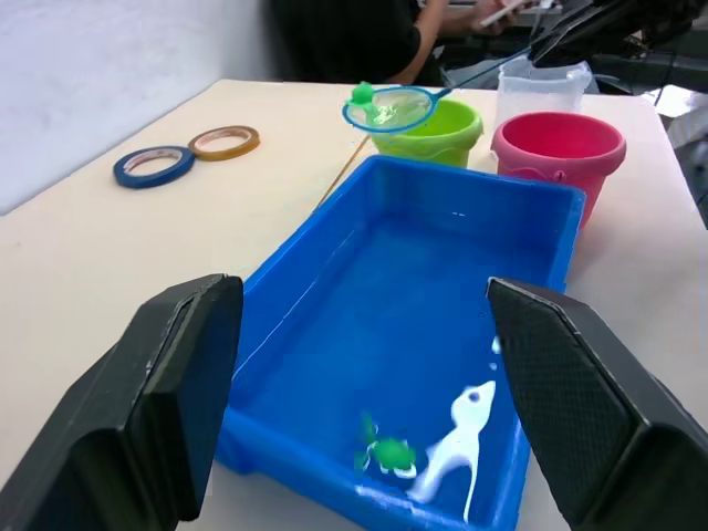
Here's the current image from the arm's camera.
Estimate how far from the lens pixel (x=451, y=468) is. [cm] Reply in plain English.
Pixel (x=451, y=468) has a depth from the camera of 22.0 centimeters.
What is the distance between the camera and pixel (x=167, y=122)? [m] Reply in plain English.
Seen from the camera, pixel (x=167, y=122) lies at a depth of 0.709 meters.
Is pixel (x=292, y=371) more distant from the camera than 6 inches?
yes
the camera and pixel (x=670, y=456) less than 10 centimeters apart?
yes
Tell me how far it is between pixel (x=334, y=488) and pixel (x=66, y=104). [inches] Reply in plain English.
The 3D distance between pixel (x=334, y=488) and pixel (x=66, y=104) comes to 24.9 inches.
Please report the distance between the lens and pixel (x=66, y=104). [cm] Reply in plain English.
From where the picture was taken, pixel (x=66, y=104) is about 57.9 centimeters away.
